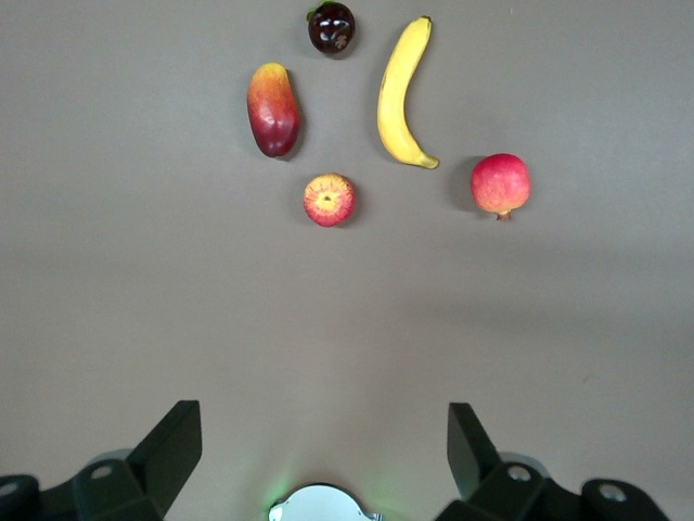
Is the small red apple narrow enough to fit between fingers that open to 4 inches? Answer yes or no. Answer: Yes
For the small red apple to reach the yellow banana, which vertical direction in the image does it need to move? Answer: up
